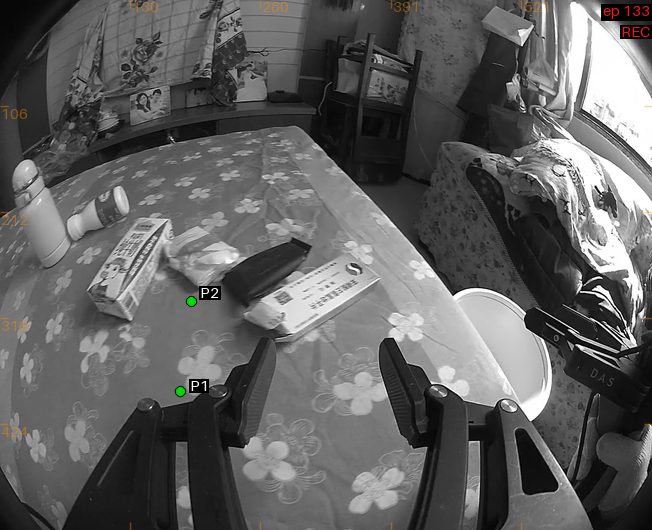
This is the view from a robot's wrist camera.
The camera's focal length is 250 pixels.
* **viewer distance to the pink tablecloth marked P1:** 157 mm.
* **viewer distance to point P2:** 213 mm.
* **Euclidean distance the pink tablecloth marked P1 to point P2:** 88 mm.
